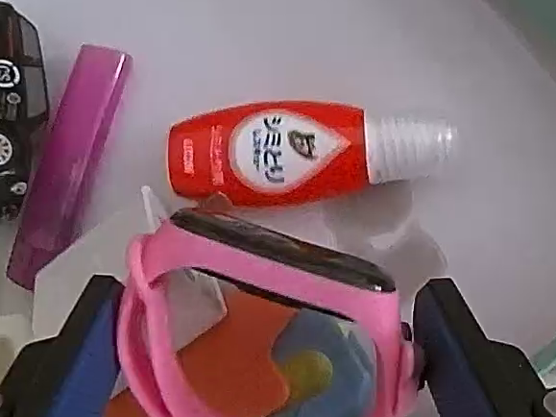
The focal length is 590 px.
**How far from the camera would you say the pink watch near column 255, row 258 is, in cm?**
Looks like 10.4 cm.

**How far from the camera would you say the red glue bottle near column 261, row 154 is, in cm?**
Looks like 14.7 cm.

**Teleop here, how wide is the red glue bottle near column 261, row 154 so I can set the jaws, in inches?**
Something like 1.0 in.

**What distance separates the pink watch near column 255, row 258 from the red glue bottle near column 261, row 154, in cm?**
Just about 4.6 cm.

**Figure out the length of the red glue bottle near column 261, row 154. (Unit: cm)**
I'd put the red glue bottle near column 261, row 154 at 7.3 cm.

